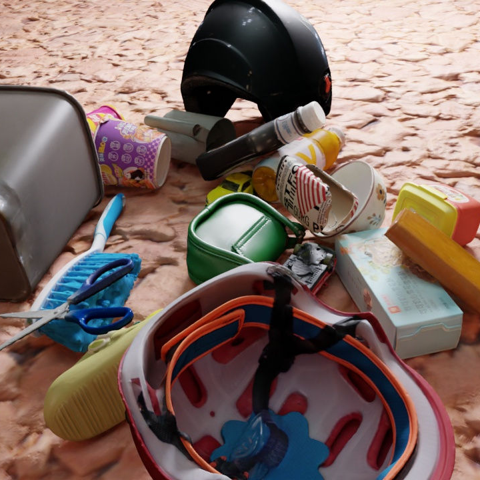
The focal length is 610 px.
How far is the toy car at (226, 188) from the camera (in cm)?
89.5
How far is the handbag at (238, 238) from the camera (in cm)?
74.5
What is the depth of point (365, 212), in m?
0.756
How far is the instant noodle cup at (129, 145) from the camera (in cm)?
92.5
